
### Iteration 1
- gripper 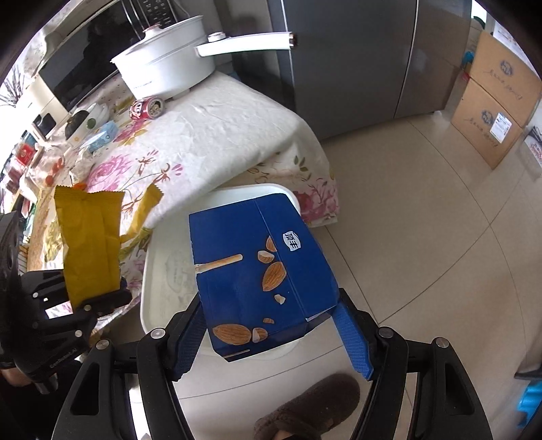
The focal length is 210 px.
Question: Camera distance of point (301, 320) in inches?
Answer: That's 3.7 inches.


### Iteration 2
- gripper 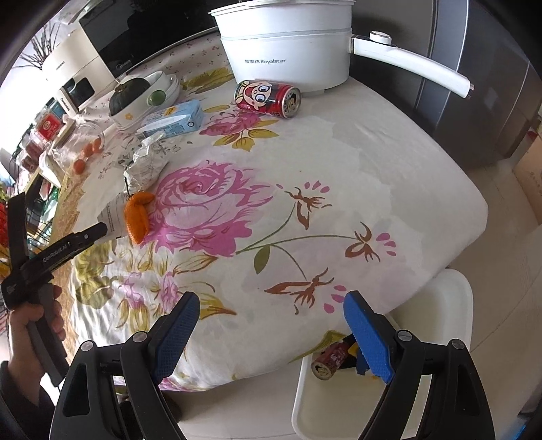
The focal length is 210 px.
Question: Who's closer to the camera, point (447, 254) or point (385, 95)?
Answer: Point (447, 254) is nearer.

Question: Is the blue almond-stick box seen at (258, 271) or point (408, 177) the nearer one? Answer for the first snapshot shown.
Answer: It's the blue almond-stick box seen at (258, 271).


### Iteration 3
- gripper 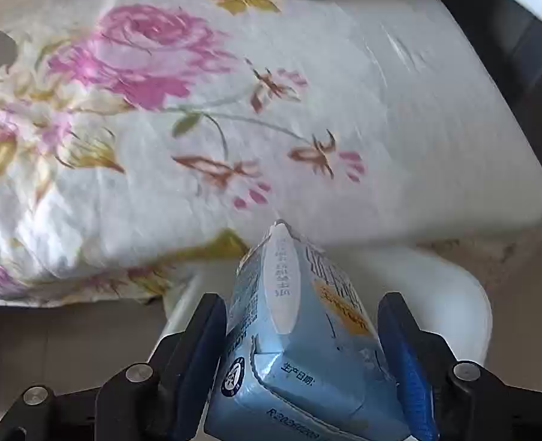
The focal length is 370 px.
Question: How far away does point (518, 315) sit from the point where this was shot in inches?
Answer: About 19.9 inches from the camera.


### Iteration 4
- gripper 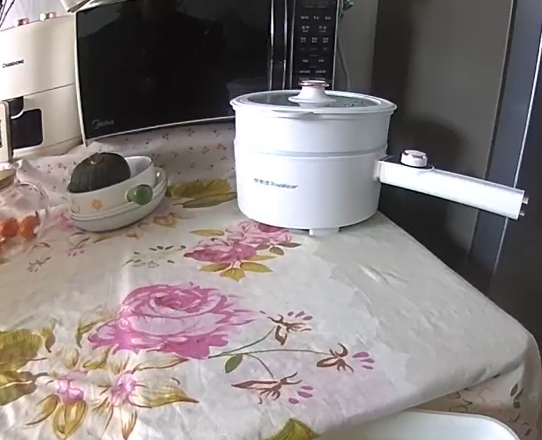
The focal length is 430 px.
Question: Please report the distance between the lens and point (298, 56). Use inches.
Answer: 28.3 inches or so.

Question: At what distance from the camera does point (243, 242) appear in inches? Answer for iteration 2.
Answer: 7.7 inches.

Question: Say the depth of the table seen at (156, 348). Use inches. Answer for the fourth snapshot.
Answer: Around 15.4 inches.

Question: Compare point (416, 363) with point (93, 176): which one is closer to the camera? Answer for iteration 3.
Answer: The closer one is point (416, 363).

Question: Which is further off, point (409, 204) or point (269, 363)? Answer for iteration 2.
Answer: Point (409, 204), it's more distant.

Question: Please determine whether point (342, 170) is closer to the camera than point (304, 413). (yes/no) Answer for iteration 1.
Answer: No

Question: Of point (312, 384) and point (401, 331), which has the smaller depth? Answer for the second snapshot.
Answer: Point (401, 331).

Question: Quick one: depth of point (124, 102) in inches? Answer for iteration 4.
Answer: Point (124, 102) sits about 28.0 inches away.

